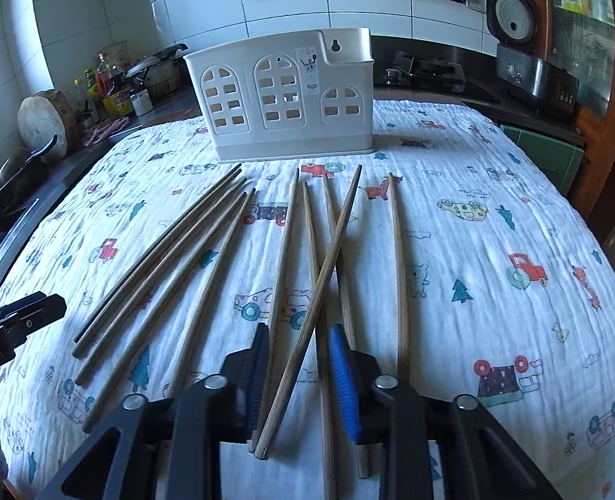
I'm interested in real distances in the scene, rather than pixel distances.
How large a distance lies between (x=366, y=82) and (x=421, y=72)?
658 mm

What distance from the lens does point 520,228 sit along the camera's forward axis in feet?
0.628

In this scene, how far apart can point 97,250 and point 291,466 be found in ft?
0.888

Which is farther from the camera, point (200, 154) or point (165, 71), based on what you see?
point (165, 71)

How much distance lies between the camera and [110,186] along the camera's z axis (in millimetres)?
332

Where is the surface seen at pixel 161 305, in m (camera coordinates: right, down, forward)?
(-0.102, 0.038, 0.169)

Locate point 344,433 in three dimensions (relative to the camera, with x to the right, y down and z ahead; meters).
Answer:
(0.019, 0.088, 0.110)

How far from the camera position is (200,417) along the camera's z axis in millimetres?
57

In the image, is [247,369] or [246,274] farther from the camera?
[246,274]

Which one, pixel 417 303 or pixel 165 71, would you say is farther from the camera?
pixel 165 71

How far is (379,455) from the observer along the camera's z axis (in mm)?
100

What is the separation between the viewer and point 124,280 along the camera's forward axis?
0.190 metres

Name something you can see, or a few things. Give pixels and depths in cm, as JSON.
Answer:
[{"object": "holder", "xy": [285, 99], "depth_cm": 25.0}]

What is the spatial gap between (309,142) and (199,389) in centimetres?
27.1

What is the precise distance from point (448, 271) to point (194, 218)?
0.705 ft

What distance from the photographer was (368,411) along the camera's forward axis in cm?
6.8

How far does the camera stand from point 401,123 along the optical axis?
0.356 m

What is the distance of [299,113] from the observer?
0.260 m
